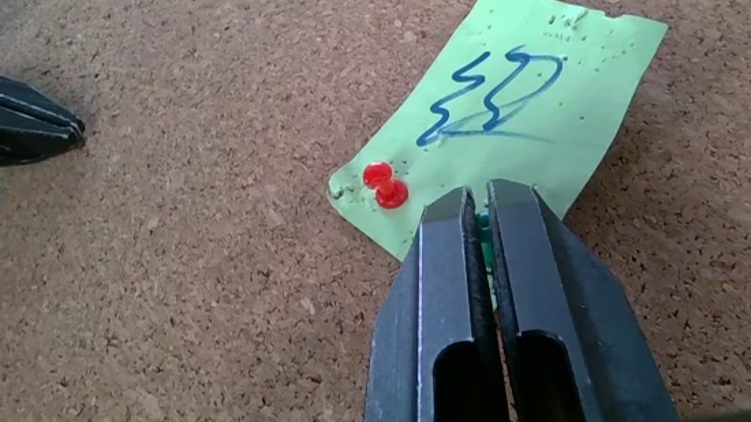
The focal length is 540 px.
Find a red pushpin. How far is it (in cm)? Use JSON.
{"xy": [392, 193], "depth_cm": 12.6}
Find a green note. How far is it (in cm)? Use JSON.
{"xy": [523, 100], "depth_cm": 12.1}
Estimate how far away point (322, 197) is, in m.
0.135
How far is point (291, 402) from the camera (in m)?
0.113
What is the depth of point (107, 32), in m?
0.188
